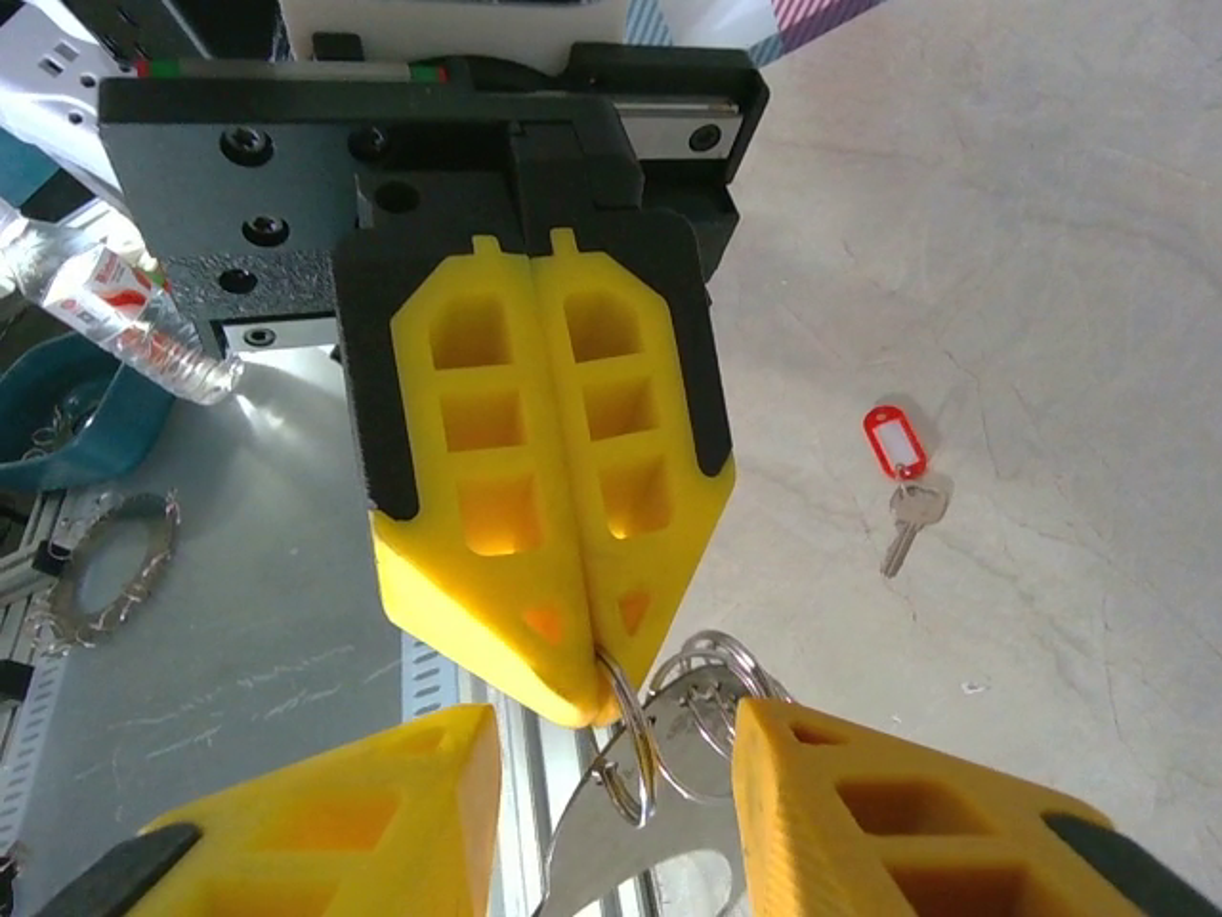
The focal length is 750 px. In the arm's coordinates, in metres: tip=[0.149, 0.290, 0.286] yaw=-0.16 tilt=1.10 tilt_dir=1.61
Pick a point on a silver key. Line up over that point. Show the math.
Silver key: at (919, 505)
Where the gripper would land: (623, 750)
Gap right in the picture ≈ 0.060 m
Gap up in the picture ≈ 0.170 m
Picture right, in the arm's axes = (cos(yaw), sin(yaw)) = (cos(-0.16), sin(-0.16)) = (0.987, -0.159)
Picture up, in the arm's axes = (-sin(yaw), cos(yaw)) = (0.159, 0.987)
Move = gap right × picture right + gap up × picture up = 0.060 × (0.987, -0.159) + 0.170 × (0.159, 0.987) = (0.086, 0.158) m
Goal = tip + move = (0.149, 0.290) + (0.086, 0.158) = (0.235, 0.448) m
Length of the move = √(0.086² + 0.158²) = 0.180 m
Lined up before moving (within 0.02 m)? 0.180 ≥ 0.02, so no
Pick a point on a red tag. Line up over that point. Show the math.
Red tag: at (898, 447)
Where the gripper would land: (623, 750)
Gap right in the picture ≈ 0.057 m
Gap up in the picture ≈ 0.205 m
Picture right, in the arm's axes = (cos(yaw), sin(yaw)) = (cos(-0.16), sin(-0.16)) = (0.987, -0.159)
Picture up, in the arm's axes = (-sin(yaw), cos(yaw)) = (0.159, 0.987)
Move = gap right × picture right + gap up × picture up = 0.057 × (0.987, -0.159) + 0.205 × (0.159, 0.987) = (0.089, 0.193) m
Goal = tip + move = (0.149, 0.290) + (0.089, 0.193) = (0.238, 0.483) m
Length of the move = √(0.089² + 0.193²) = 0.213 m
Lined up before moving (within 0.02 m)? 0.213 ≥ 0.02, so no
